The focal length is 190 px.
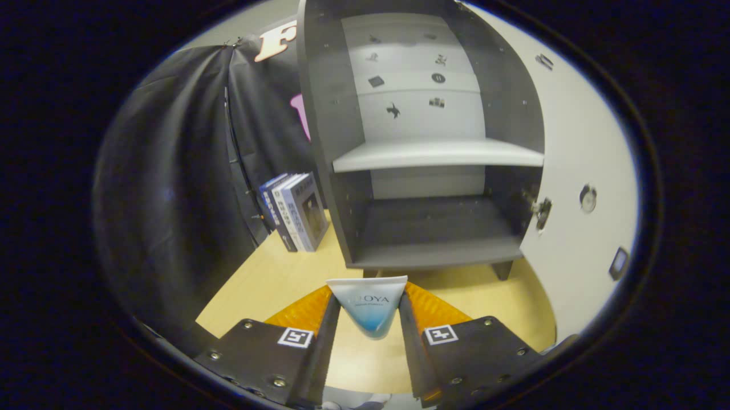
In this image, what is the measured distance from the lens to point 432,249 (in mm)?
335

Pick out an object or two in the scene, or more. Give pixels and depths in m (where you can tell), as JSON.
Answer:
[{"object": "tube", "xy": [369, 310], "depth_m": 0.117}, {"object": "black cloth wall", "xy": [171, 188]}, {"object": "desk", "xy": [274, 279], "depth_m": 0.481}, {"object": "pale shelf", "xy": [436, 155], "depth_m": 0.228}]

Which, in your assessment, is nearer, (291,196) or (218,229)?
(291,196)

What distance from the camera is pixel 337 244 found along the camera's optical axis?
61.2 cm

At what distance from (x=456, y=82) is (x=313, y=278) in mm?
744

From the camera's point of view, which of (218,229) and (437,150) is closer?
(437,150)

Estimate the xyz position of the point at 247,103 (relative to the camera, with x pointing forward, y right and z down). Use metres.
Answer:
(0.553, -0.541, -0.557)

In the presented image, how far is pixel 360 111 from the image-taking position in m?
0.437

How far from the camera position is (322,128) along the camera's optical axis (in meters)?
0.238

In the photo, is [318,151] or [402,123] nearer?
[318,151]

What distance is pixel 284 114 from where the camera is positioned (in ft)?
1.958

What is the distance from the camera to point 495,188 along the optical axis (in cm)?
40.7

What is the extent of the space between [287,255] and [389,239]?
39.5 centimetres

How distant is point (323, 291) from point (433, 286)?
343mm

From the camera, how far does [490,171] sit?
0.426 metres

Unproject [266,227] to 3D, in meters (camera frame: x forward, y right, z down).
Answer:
(0.858, -0.533, 0.089)

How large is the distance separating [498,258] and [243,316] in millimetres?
620

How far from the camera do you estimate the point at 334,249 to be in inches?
23.03
